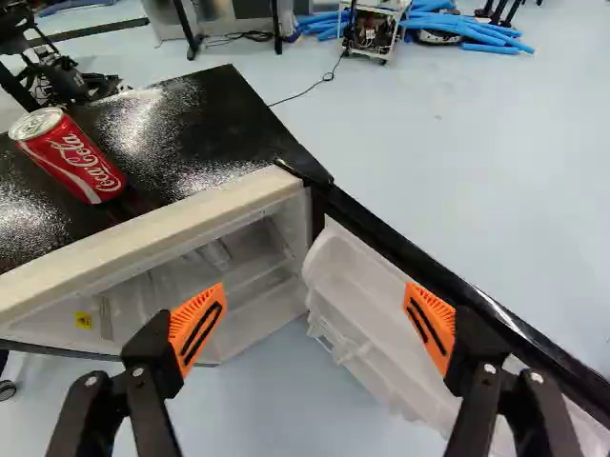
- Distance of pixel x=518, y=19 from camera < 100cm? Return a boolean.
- False
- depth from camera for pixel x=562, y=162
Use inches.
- 60.3in
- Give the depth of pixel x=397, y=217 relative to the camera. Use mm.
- 1293mm
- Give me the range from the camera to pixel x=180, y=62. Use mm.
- 2228mm
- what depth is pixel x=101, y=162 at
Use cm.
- 27.1cm
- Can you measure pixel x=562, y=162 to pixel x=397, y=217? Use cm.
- 134.1cm
